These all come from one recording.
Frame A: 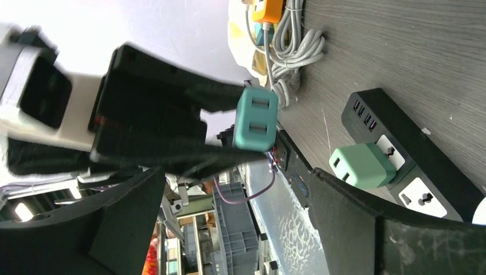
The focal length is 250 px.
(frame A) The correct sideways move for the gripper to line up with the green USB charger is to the right.
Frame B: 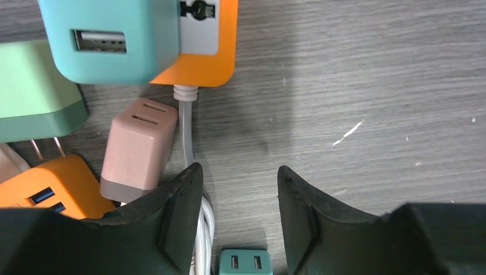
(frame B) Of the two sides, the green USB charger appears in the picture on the left.
